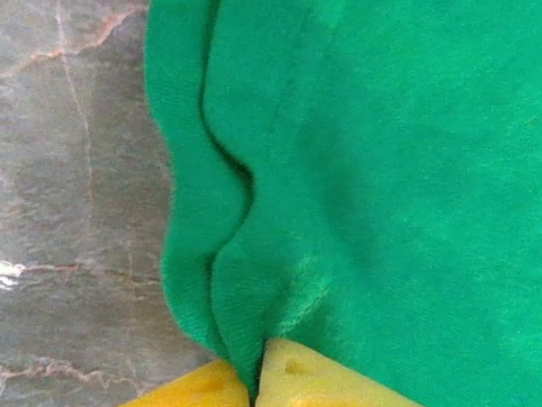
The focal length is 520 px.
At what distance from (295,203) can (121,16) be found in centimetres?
4.5

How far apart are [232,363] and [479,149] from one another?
63 mm

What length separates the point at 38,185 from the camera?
0.089 metres

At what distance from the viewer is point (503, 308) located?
0.116 meters

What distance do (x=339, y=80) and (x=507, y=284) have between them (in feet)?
0.195

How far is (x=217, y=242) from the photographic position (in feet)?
0.309

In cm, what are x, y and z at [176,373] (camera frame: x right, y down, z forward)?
(-2.0, 3.5, 10.6)

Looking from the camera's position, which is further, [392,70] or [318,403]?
[392,70]

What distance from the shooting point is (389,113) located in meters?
0.097

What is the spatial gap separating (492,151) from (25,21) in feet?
0.294

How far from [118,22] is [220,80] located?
19 millimetres

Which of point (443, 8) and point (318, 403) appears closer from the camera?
point (318, 403)

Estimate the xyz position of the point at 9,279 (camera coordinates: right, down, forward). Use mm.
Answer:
(-48, 14, 93)

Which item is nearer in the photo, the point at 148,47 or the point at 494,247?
the point at 148,47

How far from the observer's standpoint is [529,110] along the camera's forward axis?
10.4cm

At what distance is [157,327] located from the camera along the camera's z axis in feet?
0.335

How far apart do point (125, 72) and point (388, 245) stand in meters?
0.060

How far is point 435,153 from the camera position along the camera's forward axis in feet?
0.333

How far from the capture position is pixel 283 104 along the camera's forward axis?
9.1 cm

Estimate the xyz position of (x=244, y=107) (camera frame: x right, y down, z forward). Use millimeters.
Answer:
(-5, -17, 89)

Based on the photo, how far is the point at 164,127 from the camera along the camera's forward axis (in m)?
0.088
